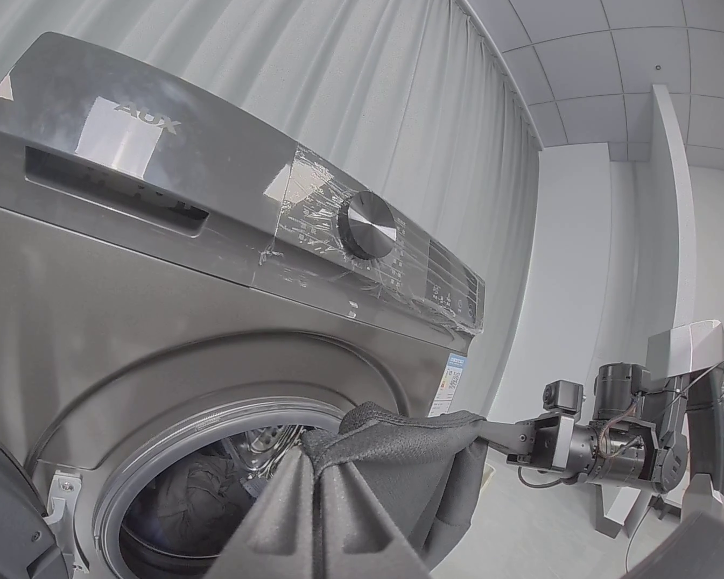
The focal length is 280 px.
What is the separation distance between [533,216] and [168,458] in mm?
3029

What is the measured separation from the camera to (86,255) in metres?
0.111

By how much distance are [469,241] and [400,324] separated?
4.475 ft

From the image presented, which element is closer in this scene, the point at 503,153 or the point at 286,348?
the point at 286,348

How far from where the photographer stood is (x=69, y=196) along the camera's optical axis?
0.100m

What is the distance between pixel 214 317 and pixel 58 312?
0.331ft

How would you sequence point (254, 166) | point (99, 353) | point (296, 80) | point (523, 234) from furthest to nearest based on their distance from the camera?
point (523, 234)
point (296, 80)
point (254, 166)
point (99, 353)

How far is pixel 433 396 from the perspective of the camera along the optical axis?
385 millimetres

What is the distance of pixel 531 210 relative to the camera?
2.425m

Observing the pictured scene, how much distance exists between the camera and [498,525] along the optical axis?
103.7 centimetres

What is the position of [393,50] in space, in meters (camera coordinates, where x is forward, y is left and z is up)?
(0.983, -0.177, 1.007)

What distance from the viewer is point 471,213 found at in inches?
59.31

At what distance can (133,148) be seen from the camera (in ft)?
0.381

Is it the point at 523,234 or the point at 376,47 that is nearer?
the point at 376,47

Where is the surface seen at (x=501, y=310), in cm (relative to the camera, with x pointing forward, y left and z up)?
(206.7, -106.5, -14.9)

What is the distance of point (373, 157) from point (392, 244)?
0.810 meters

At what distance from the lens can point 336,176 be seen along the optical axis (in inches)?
9.07

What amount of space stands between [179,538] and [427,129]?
4.932 ft

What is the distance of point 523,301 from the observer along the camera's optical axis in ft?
7.937

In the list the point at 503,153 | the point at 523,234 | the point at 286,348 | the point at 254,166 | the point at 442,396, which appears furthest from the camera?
the point at 523,234

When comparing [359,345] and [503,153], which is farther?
[503,153]

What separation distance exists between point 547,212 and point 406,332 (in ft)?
9.483

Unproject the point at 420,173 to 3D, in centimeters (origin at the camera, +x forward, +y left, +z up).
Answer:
(113.9, -25.5, 48.3)
